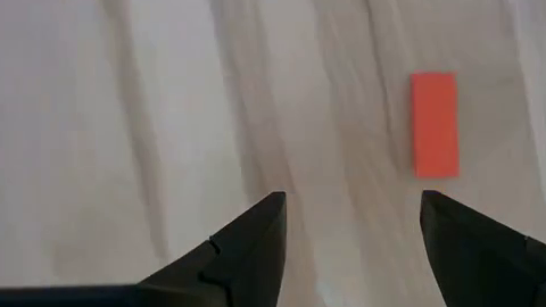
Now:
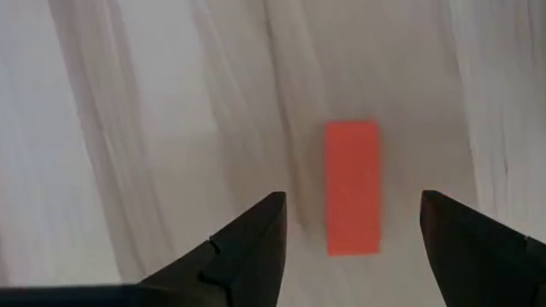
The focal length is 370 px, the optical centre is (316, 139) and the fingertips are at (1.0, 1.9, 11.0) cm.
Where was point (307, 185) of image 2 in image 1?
[397, 124]
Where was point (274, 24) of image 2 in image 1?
[371, 0]
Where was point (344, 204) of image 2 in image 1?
[428, 136]
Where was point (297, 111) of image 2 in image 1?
[390, 66]
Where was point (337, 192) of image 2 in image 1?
[423, 127]
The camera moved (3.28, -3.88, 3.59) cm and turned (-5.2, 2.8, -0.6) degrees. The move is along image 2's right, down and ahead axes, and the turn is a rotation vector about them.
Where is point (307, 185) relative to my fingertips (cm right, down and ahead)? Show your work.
In image 1: (397, 124)
Lens distortion: small
With the camera's turn undone = (397, 124) rotated by (5.2, -2.8, 0.6) degrees = (379, 91)
Parallax in y = 91 - 185 = -94 px
Pixels from centre = 91 - 139 = -48 px
Depth = (focal length * move down - pixels from centre * move ahead) / parallax = (370 * (-3.88) - (-48) * 3.59) / (-94) = (-1435.6 - (-172.32)) / (-94) = -1263.28 / (-94) = 13.4 cm
Right of the camera = (x - centre x) * depth / focal length = (307 - 316) * 13.4 / 370 = -0.3 cm
Down from the camera = (y - centre y) * depth / focal length = (185 - 139) * 13.4 / 370 = 1.7 cm
Offset = (right, down, depth) - fingertips = (-0.3, 1.7, 13.4) - (1.0, 1.9, 11.0) = (-1.3, -0.2, 2.4) cm
Between the fingers? no
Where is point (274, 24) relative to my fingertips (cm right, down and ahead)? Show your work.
In image 1: (371, 0)
Lens distortion: small
With the camera's turn undone = (371, 0) rotated by (5.2, -2.8, 0.6) degrees = (356, -38)
Parallax in x = 356 - 274 = 82 px
Pixels from centre = 356 - 316 = 40 px
Depth = (focal length * move right - pixels from centre * move ahead) / parallax = (370 * 3.28 - 40 * 3.59) / 82 = (1213.6 - 143.6) / 82 = 1070 / 82 = 13.0 cm
Right of the camera = (x - centre x) * depth / focal length = (274 - 316) * 13.0 / 370 = -1.5 cm
Down from the camera = (y - centre y) * depth / focal length = (24 - 139) * 13.0 / 370 = -4.0 cm
Offset = (right, down, depth) - fingertips = (-1.5, -4.0, 13.0) - (1.0, 1.9, 11.0) = (-2.5, -5.9, 2.0) cm
Between the fingers? no
